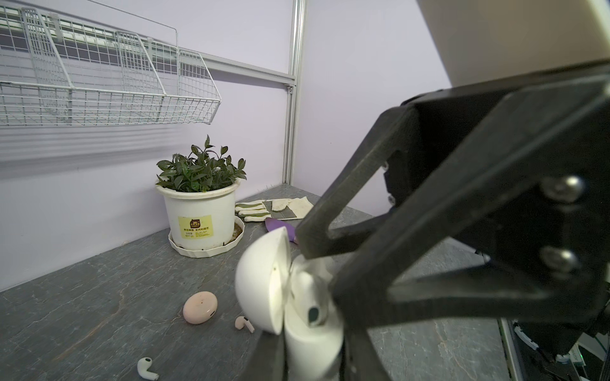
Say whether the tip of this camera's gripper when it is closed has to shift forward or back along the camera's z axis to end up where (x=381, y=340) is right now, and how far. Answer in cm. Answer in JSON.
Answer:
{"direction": "forward", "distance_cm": 24.6}

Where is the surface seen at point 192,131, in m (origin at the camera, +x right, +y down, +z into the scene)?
(-0.315, -0.141, 0.576)

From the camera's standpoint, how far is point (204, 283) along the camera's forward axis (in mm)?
403

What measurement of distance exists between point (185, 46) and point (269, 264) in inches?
23.68

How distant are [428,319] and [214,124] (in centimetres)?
67.3

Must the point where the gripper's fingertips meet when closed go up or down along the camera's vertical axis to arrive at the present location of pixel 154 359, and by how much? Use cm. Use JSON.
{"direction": "down", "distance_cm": 16.3}

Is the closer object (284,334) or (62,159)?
(284,334)

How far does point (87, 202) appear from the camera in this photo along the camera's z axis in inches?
17.04

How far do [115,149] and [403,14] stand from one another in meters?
0.806

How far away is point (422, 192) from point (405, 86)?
0.719m

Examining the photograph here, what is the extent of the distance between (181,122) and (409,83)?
629 mm

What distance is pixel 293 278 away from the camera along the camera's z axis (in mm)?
78

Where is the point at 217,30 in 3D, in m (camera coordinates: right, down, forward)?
(-0.237, -0.380, 0.550)

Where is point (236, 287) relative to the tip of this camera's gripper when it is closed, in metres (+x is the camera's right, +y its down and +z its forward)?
(-0.025, -0.018, -0.019)

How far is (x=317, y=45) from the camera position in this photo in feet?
2.544

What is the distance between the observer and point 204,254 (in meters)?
0.458

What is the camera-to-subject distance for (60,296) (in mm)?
349

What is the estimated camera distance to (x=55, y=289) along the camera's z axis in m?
0.359

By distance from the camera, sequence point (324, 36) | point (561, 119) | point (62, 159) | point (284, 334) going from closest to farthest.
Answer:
point (561, 119)
point (284, 334)
point (62, 159)
point (324, 36)

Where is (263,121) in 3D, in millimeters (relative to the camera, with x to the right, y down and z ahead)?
(-166, -227, 779)

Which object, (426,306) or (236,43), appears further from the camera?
(236,43)

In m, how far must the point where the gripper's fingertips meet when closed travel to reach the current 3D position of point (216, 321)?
0.321

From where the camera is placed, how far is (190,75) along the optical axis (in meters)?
0.519

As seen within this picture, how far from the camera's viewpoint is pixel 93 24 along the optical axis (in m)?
0.356

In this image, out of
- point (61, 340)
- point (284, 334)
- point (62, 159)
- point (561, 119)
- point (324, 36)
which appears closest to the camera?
point (561, 119)

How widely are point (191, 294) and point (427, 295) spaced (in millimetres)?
426

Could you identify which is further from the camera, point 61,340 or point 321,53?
point 321,53
